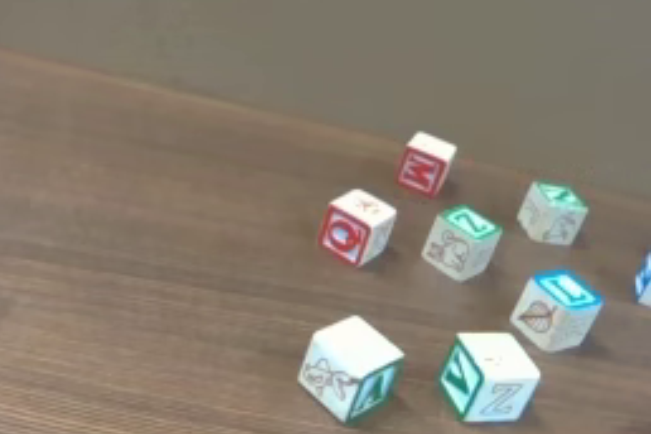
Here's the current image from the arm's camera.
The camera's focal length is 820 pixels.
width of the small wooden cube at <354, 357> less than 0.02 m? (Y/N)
N
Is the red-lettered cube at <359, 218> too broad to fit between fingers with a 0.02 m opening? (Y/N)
Y
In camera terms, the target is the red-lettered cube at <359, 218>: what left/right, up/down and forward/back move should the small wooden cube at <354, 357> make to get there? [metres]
right 0.013; up 0.059; forward 0.103
